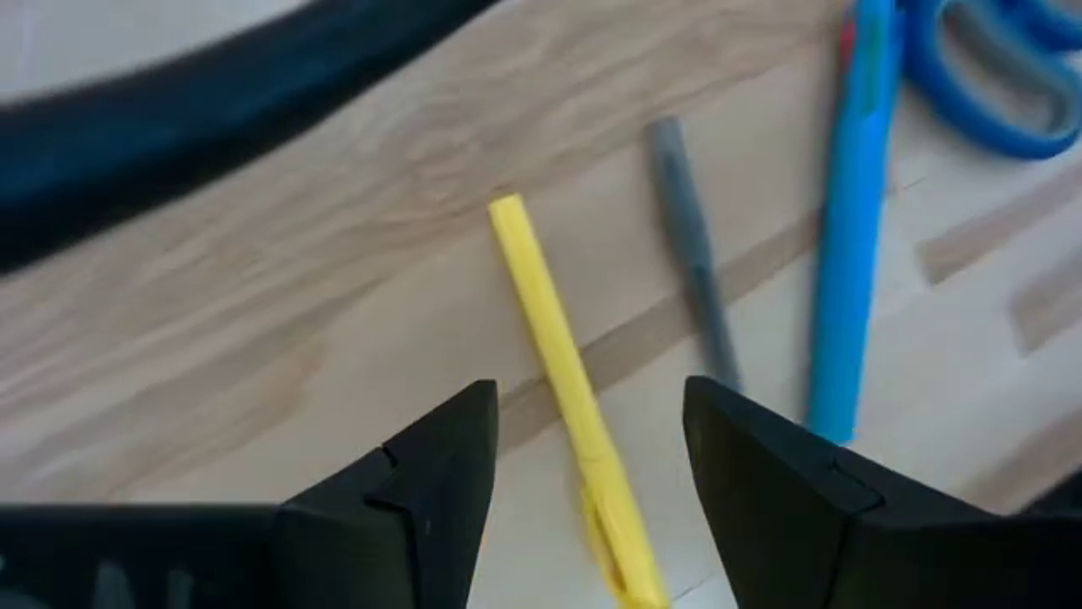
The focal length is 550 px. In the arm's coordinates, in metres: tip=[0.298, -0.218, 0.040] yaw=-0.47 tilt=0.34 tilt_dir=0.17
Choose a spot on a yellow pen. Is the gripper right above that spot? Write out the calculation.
Yellow pen: at (557, 364)
Where the gripper would land: (540, 357)
Error right in the image ≈ 0.004 m
Error up in the image ≈ -0.001 m
Image right, in the arm's axes = (cos(yaw), sin(yaw)) = (cos(-0.47), sin(-0.47)) = (0.892, -0.453)
Image up, in the arm's axes = (-sin(yaw), cos(yaw)) = (0.453, 0.892)
Move = error right · image right + error up · image up = 0.004 · (0.892, -0.453) + (-0.001) · (0.453, 0.892) = (0.003, -0.003) m
Target = tip + move = (0.298, -0.218) + (0.003, -0.003) = (0.301, -0.221) m
Distance to move = √(0.003² + (-0.003)²) = 0.004 m
Lined up (within 0.02 m)? 0.004 < 0.02, so yes
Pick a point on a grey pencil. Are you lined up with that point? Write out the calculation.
Grey pencil: at (688, 271)
Where the gripper would land: (540, 357)
Error right in the image ≈ 0.045 m
Error up in the image ≈ 0.023 m
Image right, in the arm's axes = (cos(yaw), sin(yaw)) = (cos(-0.47), sin(-0.47)) = (0.892, -0.453)
Image up, in the arm's axes = (-sin(yaw), cos(yaw)) = (0.453, 0.892)
Move = error right · image right + error up · image up = 0.045 · (0.892, -0.453) + 0.023 · (0.453, 0.892) = (0.051, 0.000) m
Target = tip + move = (0.298, -0.218) + (0.051, 0.000) = (0.349, -0.218) m
Distance to move = √(0.051² + 0.000²) = 0.051 m
Lined up (within 0.02 m)? 0.051 ≥ 0.02, so no
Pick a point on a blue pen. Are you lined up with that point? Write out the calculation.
Blue pen: at (846, 220)
Where the gripper would land: (540, 357)
Error right in the image ≈ 0.090 m
Error up in the image ≈ 0.037 m
Image right, in the arm's axes = (cos(yaw), sin(yaw)) = (cos(-0.47), sin(-0.47)) = (0.892, -0.453)
Image up, in the arm's axes = (-sin(yaw), cos(yaw)) = (0.453, 0.892)
Move = error right · image right + error up · image up = 0.090 · (0.892, -0.453) + 0.037 · (0.453, 0.892) = (0.097, -0.008) m
Target = tip + move = (0.298, -0.218) + (0.097, -0.008) = (0.395, -0.226) m
Distance to move = √(0.097² + (-0.008)²) = 0.097 m
Lined up (within 0.02 m)? 0.097 ≥ 0.02, so no
